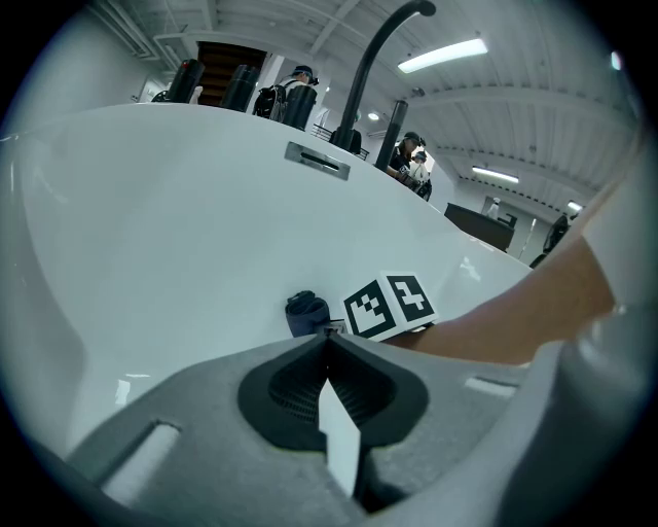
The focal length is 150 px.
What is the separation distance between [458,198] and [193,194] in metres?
6.385

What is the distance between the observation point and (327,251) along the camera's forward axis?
0.270m

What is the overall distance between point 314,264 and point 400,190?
0.235 meters

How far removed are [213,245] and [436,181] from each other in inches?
264.65

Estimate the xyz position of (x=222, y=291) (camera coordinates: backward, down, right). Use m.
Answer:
(-0.211, 0.050, -0.167)

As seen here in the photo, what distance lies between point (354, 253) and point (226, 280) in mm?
226

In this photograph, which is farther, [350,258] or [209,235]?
[350,258]

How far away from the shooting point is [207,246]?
0.596 ft

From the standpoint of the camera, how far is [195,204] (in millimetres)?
158

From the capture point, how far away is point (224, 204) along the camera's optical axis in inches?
6.91

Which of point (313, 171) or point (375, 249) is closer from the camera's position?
point (313, 171)

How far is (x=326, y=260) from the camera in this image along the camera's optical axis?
0.275 m

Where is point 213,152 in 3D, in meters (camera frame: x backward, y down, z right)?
(-0.145, -0.135, -0.147)

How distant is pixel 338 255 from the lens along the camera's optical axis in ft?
0.932

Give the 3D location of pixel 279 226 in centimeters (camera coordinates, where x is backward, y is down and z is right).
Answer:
(-21.9, -4.8, -7.5)

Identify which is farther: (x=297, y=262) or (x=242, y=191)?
(x=297, y=262)

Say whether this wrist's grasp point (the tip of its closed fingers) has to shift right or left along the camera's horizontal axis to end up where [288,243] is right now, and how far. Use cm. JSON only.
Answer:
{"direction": "left", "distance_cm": 7.2}

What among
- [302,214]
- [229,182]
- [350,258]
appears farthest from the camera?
[350,258]

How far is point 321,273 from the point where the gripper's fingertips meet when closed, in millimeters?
173

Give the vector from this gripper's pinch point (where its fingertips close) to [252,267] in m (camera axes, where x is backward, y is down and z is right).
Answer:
(-0.110, -0.042, -0.125)

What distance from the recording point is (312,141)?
0.193 meters

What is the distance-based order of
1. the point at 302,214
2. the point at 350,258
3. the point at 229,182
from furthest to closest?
the point at 350,258 > the point at 302,214 > the point at 229,182

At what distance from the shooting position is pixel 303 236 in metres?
0.241

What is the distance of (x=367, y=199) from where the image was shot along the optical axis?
0.879 feet

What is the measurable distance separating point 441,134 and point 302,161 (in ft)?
14.982

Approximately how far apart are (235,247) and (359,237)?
0.211 m
